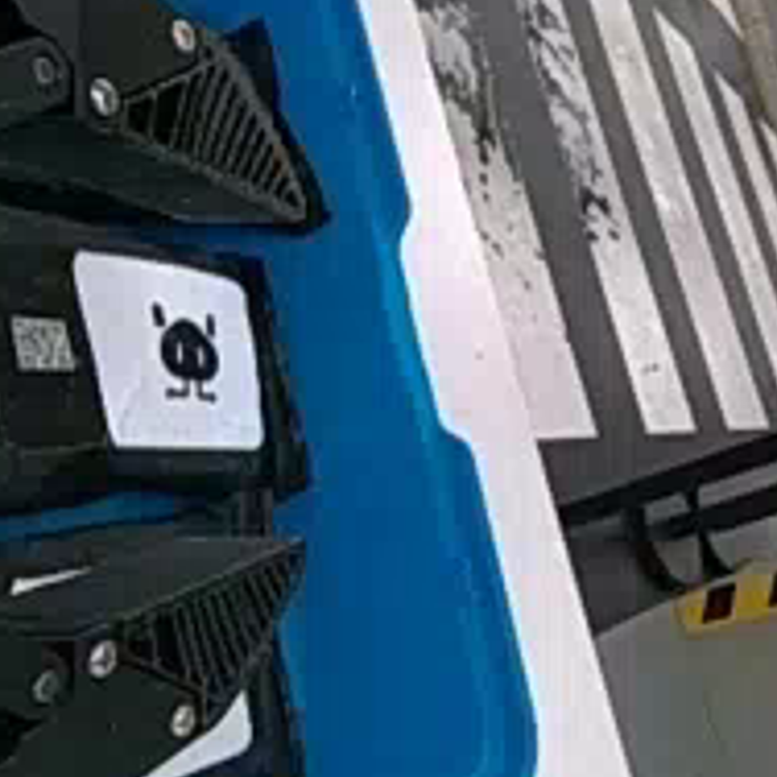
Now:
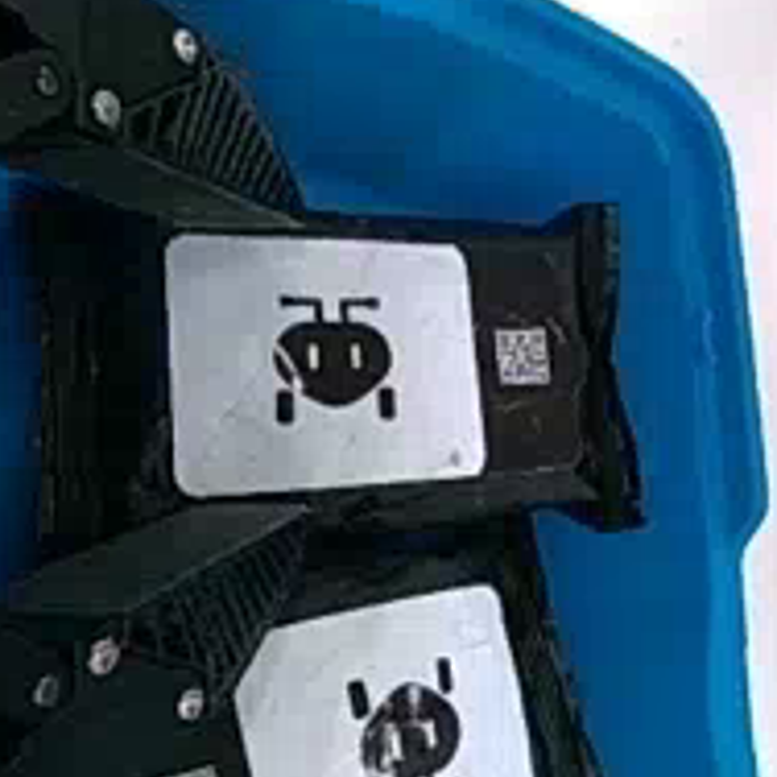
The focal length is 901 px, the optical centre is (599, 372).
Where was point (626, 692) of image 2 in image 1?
[330, 341]
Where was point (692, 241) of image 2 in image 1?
[335, 40]
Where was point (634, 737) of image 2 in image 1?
[341, 367]
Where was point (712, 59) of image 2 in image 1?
out of view
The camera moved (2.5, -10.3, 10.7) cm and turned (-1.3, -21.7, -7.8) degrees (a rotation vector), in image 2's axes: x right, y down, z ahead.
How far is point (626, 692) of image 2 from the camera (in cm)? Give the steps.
Same point in image 1: (330, 341)
Lens distortion: small
Corrected for the turn = (330, 341) rotated by (1.3, 21.7, 7.8) degrees = (686, 310)
Disparity in y = 310 - 692 = -382 px
Pixels from centre = 310 - 372 = -62 px
Depth = (focal length × move down - pixels from centre × move ahead) / disparity = (901 × (-10.3) - (-62) × 10.7) / (-382) = (-9280.3 - (-663.4)) / (-382) = -8616.9 / (-382) = 22.6 cm
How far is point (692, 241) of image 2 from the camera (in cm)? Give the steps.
Same point in image 1: (335, 40)
Lens distortion: small
Corrected for the turn = (335, 40) rotated by (1.3, 21.7, 7.8) degrees = (730, 17)
Disparity in y = 17 - 241 = -224 px
Pixels from centre = 17 - 372 = -355 px
Depth = (focal length × move down - pixels from centre × move ahead) / disparity = (901 × (-10.3) - (-355) × 10.7) / (-224) = (-9280.3 - (-3798.5)) / (-224) = -5481.8 / (-224) = 24.5 cm
